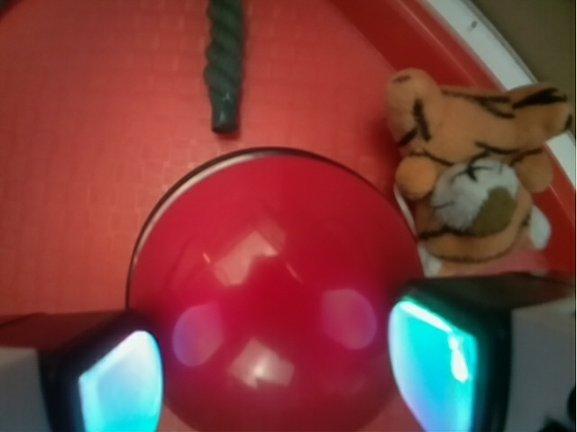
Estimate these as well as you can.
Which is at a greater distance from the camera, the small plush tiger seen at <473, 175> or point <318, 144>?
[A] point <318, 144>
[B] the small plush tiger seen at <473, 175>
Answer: [A]
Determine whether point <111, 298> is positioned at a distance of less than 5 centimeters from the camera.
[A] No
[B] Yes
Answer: [A]
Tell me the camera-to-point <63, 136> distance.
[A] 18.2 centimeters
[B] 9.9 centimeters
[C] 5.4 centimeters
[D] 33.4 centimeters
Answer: [B]
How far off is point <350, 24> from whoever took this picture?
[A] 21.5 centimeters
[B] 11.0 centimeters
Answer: [B]
